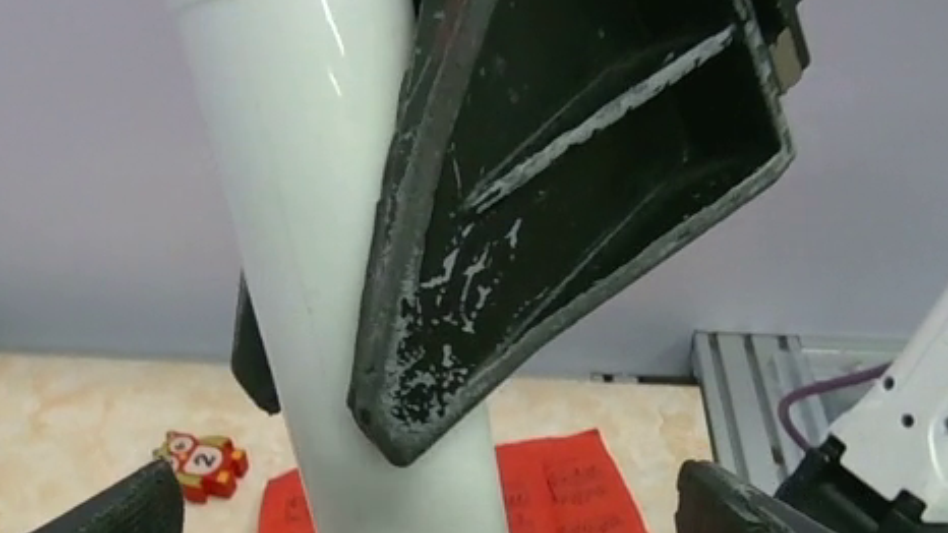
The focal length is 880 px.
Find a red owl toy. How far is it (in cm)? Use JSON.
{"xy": [208, 462], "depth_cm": 66.1}
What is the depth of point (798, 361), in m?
0.752
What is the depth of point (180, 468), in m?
0.658
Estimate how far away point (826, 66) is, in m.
0.633
